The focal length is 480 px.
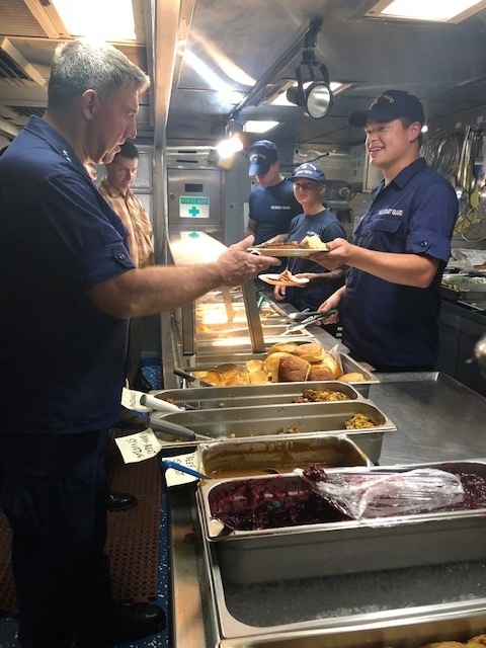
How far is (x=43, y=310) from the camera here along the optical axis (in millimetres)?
1350

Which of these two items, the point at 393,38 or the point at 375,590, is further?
the point at 393,38

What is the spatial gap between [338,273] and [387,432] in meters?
2.29

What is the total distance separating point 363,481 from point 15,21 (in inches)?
88.7

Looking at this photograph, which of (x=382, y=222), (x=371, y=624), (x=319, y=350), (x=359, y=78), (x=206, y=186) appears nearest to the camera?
(x=371, y=624)

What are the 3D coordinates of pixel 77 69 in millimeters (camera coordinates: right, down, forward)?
(-482, -742, 1395)

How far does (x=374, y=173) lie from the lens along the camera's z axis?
5680mm

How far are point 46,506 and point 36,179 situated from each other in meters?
0.97

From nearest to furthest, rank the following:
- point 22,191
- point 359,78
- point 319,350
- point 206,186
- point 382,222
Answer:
point 22,191, point 319,350, point 382,222, point 359,78, point 206,186

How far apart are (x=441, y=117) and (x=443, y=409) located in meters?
4.15

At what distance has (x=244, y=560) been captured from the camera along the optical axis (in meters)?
0.89

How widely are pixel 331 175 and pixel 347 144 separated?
1.43 ft

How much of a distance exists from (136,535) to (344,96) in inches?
152

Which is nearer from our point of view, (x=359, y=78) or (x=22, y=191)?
(x=22, y=191)

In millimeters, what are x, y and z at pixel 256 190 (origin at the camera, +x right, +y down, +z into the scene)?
(149, -1448, 5207)

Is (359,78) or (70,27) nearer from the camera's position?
(70,27)

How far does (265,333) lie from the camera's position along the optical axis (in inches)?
106

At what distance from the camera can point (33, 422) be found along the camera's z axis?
4.48 feet

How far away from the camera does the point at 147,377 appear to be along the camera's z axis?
5117 millimetres

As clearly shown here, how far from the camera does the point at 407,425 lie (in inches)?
65.2

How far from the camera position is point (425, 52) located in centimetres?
292

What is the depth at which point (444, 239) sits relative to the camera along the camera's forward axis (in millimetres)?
2145

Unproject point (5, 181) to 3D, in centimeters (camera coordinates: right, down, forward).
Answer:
(-63, -38, 126)
